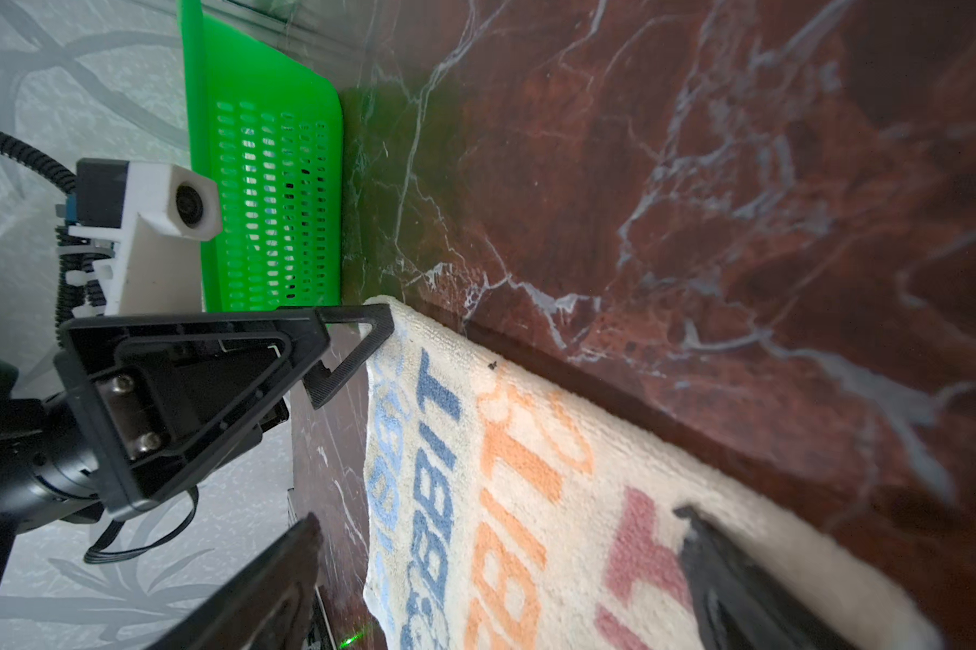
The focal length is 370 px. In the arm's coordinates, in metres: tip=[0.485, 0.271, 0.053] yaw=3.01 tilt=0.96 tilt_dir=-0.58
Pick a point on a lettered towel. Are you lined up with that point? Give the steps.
Lettered towel: at (526, 531)
Where the gripper would land if it went straight down: (587, 486)
Offset right in the picture ~ -0.028 m
Offset up in the picture ~ -0.029 m
Picture right, in the arm's axes = (cos(yaw), sin(yaw)) = (cos(3.01), sin(3.01)) = (-0.991, 0.131)
Picture up, in the arm's axes = (-sin(yaw), cos(yaw)) = (-0.131, -0.991)
Move = offset right * picture right + offset up * picture up = -0.028 * (-0.991, 0.131) + (-0.029) * (-0.131, -0.991) = (0.032, 0.025) m
Target = tip + move = (0.485, 0.271) + (0.032, 0.025) = (0.517, 0.296) m
Distance to move = sqrt(0.032**2 + 0.025**2) = 0.041 m
Lined up (within 0.02 m)? 0.041 >= 0.02, so no
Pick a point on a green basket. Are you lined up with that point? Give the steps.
Green basket: at (266, 120)
Where the gripper would land if it went straight down: (587, 486)
Offset right in the picture ~ -0.231 m
Offset up in the picture ~ 0.165 m
Picture right, in the arm's axes = (cos(yaw), sin(yaw)) = (cos(3.01), sin(3.01)) = (-0.991, 0.131)
Picture up, in the arm's axes = (-sin(yaw), cos(yaw)) = (-0.131, -0.991)
Move = offset right * picture right + offset up * picture up = -0.231 * (-0.991, 0.131) + 0.165 * (-0.131, -0.991) = (0.207, -0.194) m
Target = tip + move = (0.485, 0.271) + (0.207, -0.194) = (0.692, 0.077) m
Distance to move = sqrt(0.207**2 + (-0.194)**2) = 0.284 m
Lined up (within 0.02 m)? 0.284 >= 0.02, so no
